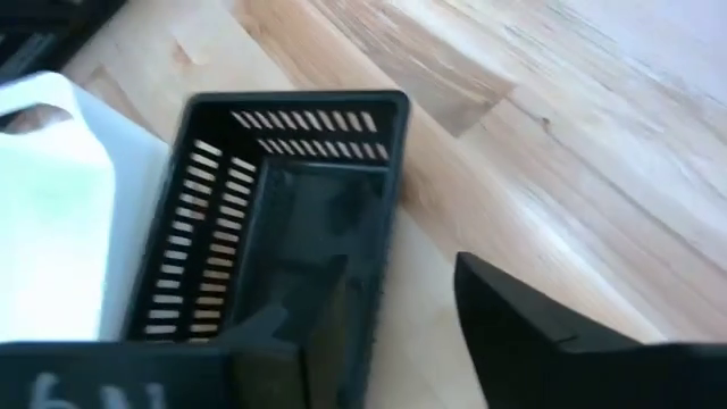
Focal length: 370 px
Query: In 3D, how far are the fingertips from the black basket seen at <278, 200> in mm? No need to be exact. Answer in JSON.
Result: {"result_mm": 124}
